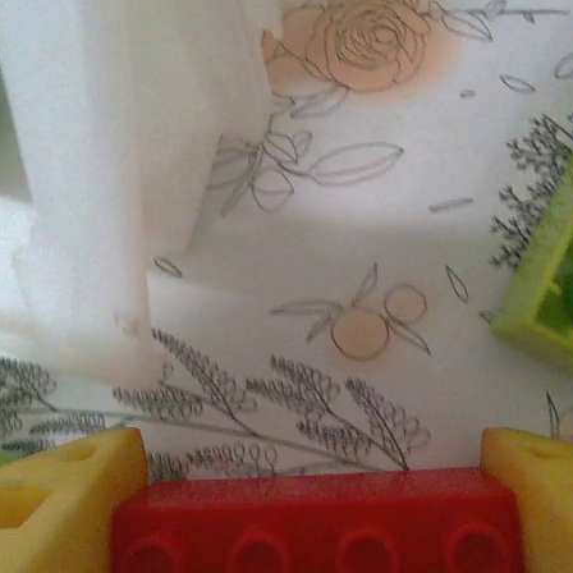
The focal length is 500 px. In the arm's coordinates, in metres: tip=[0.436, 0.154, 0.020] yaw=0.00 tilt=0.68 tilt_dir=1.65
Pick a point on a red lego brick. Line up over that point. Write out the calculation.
Red lego brick: pixel (317, 522)
Where the gripper would land: (314, 455)
Gap right in the picture ≈ 0.001 m
Gap up in the picture ≈ -0.007 m
Picture right, in the arm's axes = (cos(yaw), sin(yaw)) = (cos(0.00), sin(0.00)) = (1.000, 0.000)
Picture up, in the arm's axes = (-sin(yaw), cos(yaw)) = (0.000, 1.000)
Move = gap right × picture right + gap up × picture up = 0.001 × (1.000, 0.000) + (-0.007) × (0.000, 1.000) = (0.001, -0.007) m
Target = tip + move = (0.436, 0.154) + (0.001, -0.007) = (0.437, 0.147) m
Distance to move = √(0.001² + (-0.007)²) = 0.007 m
Lined up already (within 0.02 m)? 0.007 < 0.02, so yes
